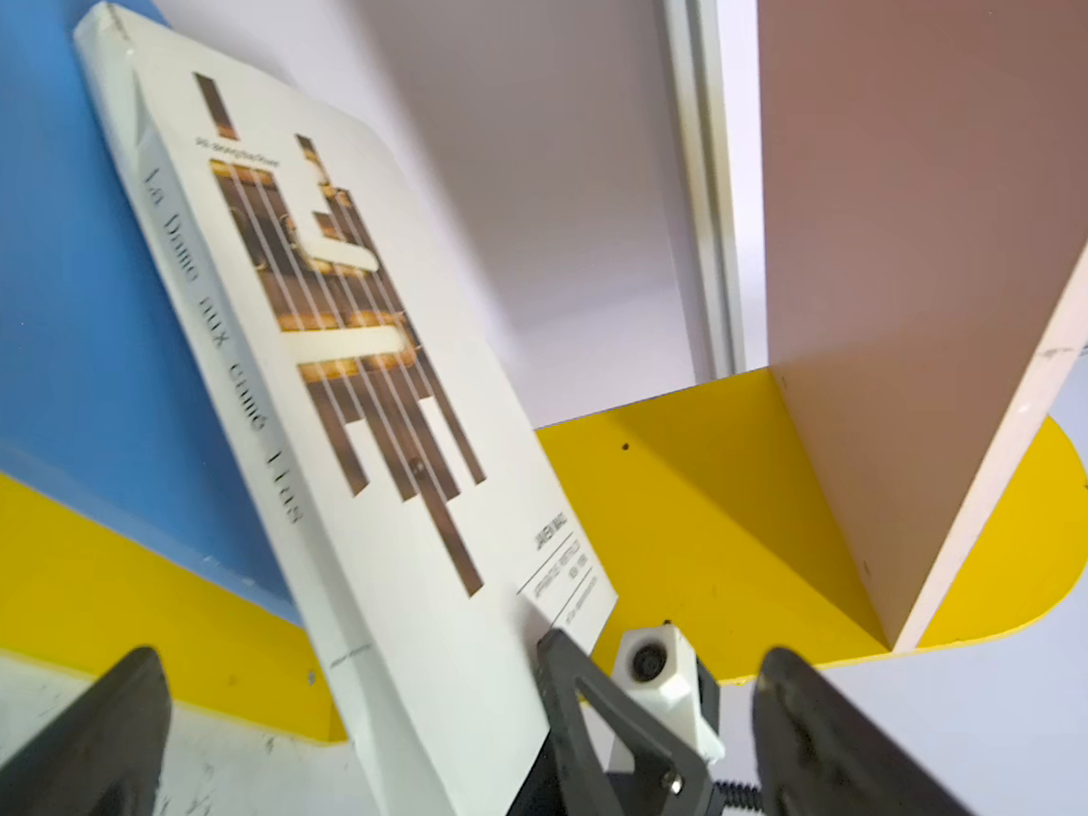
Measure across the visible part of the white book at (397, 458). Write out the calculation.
Actual span ≈ 27.2 cm
Edge pixels: (233, 59), (526, 772)
Span in pixels = √((526 − 233)² + (772 − 59)²) = 771 px
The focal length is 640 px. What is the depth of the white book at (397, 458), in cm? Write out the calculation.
Depth = focal length × actual span ÷ span in pixels = 640 × 27.2 ÷ 771 = 22.6 cm
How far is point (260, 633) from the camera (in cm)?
43.4
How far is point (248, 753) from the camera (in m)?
0.409
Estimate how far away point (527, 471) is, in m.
0.310
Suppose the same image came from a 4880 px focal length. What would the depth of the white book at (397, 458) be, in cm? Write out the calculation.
Depth = focal length × actual span ÷ span in pixels = 4880 × 27.2 ÷ 771 = 172.2 cm
